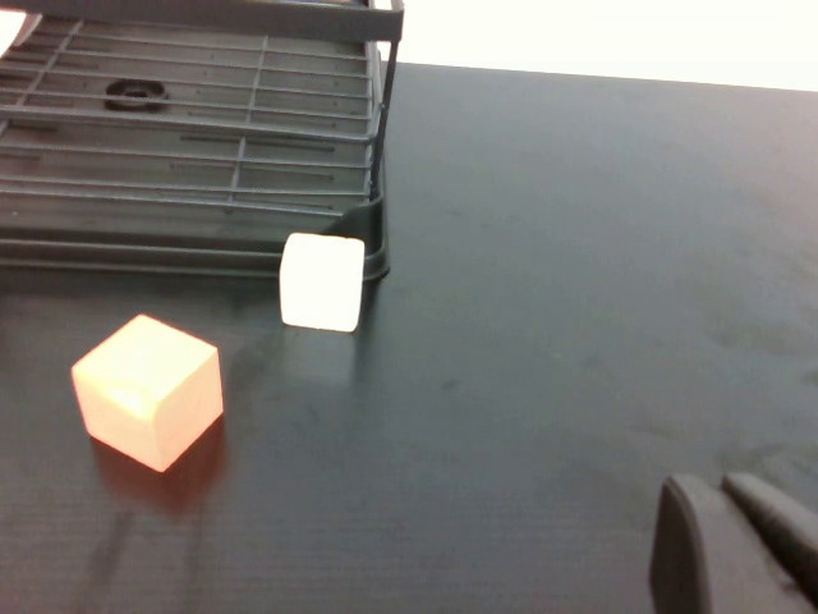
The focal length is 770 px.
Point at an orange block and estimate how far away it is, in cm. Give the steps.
Location: (148, 384)
Edge pixels: (98, 439), (198, 339)
Span in the image = sqrt((198 - 98)**2 + (439 - 339)**2) = 141 px
Real span ~ 5.2 cm
Distance = focal length * real span / span in the image = 770 * 5.2 / 141 = 28.4 cm
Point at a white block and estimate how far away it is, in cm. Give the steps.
Location: (322, 267)
Edge pixels: (316, 328), (325, 236)
Span in the image = sqrt((325 - 316)**2 + (328 - 236)**2) = 92 px
Real span ~ 4.2 cm
Distance = focal length * real span / span in the image = 770 * 4.2 / 92 = 35.2 cm
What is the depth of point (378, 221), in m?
0.390
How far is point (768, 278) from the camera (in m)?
0.431
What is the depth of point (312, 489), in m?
0.291
